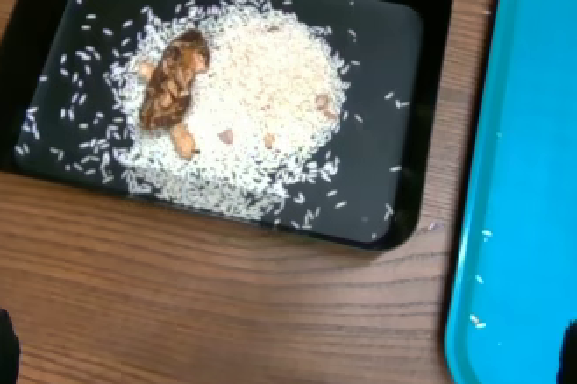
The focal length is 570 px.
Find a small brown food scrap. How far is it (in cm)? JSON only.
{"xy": [186, 58], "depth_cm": 36.7}
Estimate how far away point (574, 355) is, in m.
0.092
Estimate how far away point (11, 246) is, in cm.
35.3
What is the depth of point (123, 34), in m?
0.389
